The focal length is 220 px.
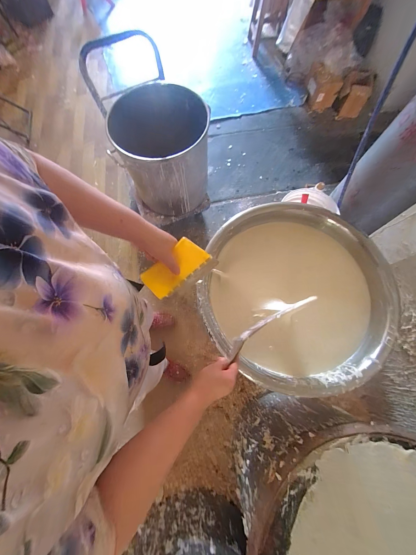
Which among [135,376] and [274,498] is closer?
[135,376]

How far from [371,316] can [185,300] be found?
3.206ft

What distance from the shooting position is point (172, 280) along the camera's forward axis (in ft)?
1.59

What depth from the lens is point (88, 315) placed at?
0.24 meters

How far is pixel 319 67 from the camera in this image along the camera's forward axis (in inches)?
54.06

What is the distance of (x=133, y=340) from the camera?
0.34m

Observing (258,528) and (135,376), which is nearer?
(135,376)

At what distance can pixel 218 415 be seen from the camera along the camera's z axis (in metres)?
1.15

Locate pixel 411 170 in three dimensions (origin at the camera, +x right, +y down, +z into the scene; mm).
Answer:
(742, -390, 785)

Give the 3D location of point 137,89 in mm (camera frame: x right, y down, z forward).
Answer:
(-336, -899, 1029)

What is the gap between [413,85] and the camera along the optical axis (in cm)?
122.8

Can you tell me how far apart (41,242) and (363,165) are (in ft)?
4.01

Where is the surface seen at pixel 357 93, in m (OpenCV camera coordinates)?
(0.936, -1.156, 1.349)

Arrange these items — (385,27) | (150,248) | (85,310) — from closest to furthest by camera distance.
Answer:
1. (85,310)
2. (150,248)
3. (385,27)

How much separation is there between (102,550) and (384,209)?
4.203 ft

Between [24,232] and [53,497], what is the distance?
0.23 metres

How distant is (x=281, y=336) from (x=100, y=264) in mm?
553

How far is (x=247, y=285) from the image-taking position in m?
0.70

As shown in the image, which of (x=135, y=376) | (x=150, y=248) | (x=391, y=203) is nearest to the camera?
(x=135, y=376)

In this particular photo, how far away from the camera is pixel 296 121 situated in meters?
1.54

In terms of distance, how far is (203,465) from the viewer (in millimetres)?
1042

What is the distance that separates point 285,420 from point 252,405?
395 mm

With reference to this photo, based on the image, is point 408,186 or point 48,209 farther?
point 408,186
